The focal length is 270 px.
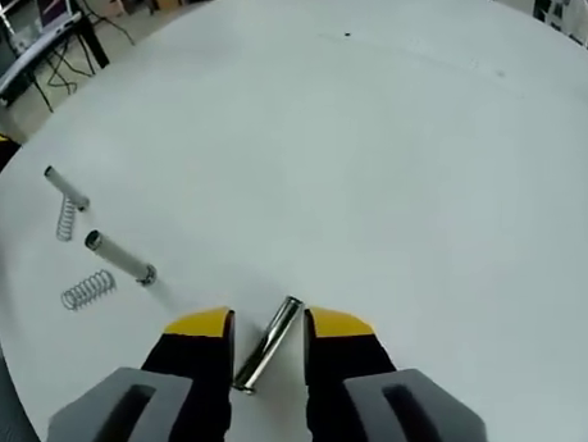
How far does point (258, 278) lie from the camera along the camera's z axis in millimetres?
158

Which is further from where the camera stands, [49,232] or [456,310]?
[49,232]

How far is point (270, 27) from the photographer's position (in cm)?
35.6

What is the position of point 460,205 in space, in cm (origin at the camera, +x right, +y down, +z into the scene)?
(11.5, -0.7, 16.1)

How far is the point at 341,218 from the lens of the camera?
0.170 metres

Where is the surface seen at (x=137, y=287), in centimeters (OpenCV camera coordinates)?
(-10.6, 4.9, 16.2)

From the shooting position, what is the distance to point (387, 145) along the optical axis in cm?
19.6

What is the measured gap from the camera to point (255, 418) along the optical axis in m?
0.116

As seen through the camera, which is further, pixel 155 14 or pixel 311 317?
pixel 155 14

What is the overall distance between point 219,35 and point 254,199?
36.7 cm

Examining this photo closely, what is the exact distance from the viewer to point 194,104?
26.3 cm

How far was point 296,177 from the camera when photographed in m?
0.191

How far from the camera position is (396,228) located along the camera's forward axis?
6.36 inches

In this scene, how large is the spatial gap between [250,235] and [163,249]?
0.213 ft

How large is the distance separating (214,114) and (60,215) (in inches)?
7.73

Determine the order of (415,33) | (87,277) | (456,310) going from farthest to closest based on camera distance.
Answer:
(415,33) > (87,277) > (456,310)

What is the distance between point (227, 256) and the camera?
6.58 inches

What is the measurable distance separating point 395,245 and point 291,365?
0.090m

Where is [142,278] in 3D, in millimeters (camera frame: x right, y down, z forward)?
(-99, 41, 158)

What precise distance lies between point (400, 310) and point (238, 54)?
1.158 ft

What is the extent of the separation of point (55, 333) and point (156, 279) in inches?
4.63

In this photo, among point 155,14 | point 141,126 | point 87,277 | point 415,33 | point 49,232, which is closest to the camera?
point 87,277

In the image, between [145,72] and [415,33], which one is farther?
[145,72]
